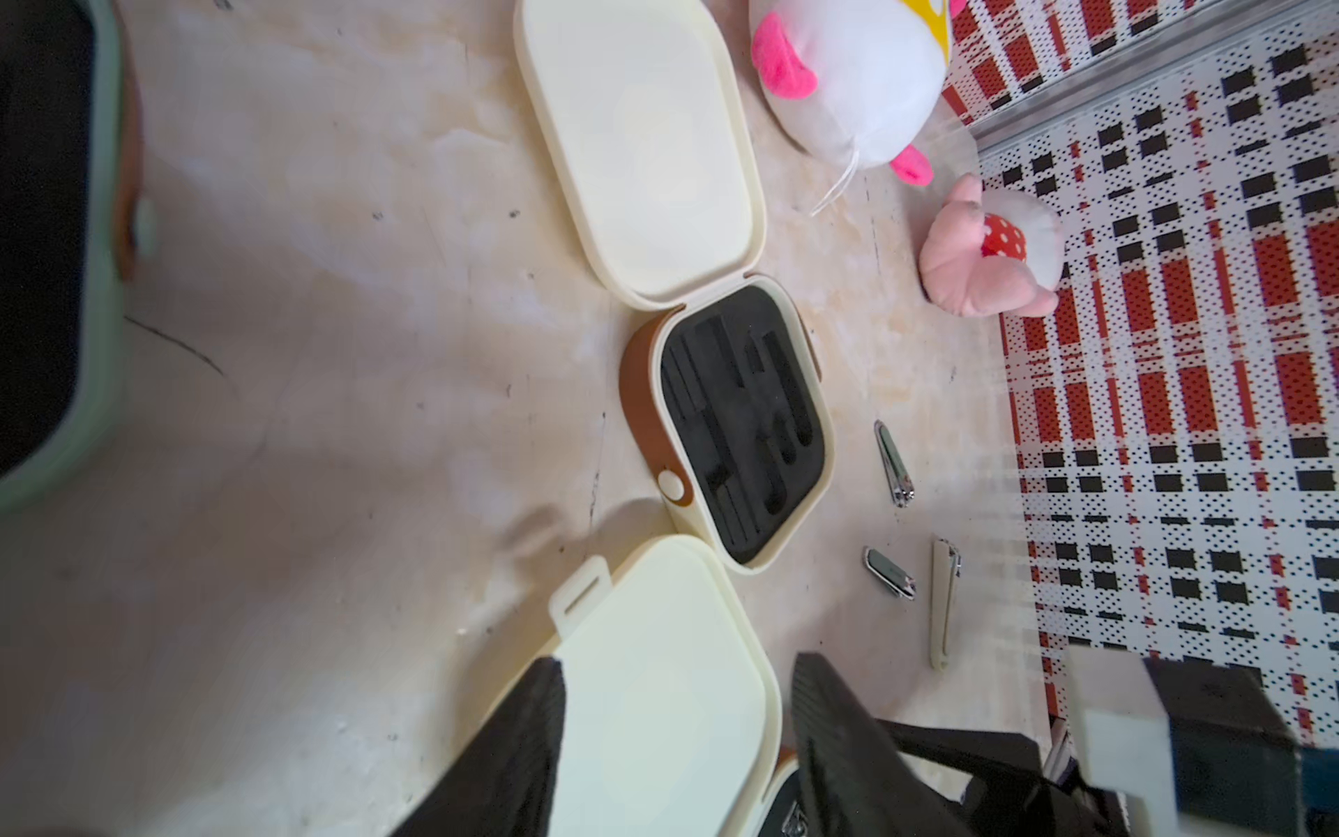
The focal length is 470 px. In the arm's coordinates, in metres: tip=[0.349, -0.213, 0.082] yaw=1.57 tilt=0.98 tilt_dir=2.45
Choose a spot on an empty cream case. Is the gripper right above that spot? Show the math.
Empty cream case: at (739, 427)
Spot straight below the gripper: (528, 631)
Error right in the image ~ 0.083 m
Error up in the image ~ 0.067 m
Image right, in the arm's axes = (cos(yaw), sin(yaw)) = (cos(1.57), sin(1.57)) = (0.001, 1.000)
Image up, in the arm's axes = (-sin(yaw), cos(yaw)) = (-1.000, 0.001)
Move = error right * image right + error up * image up = 0.083 * (0.001, 1.000) + 0.067 * (-1.000, 0.001) = (-0.067, 0.083) m
Target = tip + move = (0.349, -0.213) + (-0.067, 0.083) = (0.282, -0.130) m
Length of the move = sqrt((-0.067)**2 + 0.083**2) = 0.107 m
Lined up (within 0.02 m)? 0.107 >= 0.02, so no
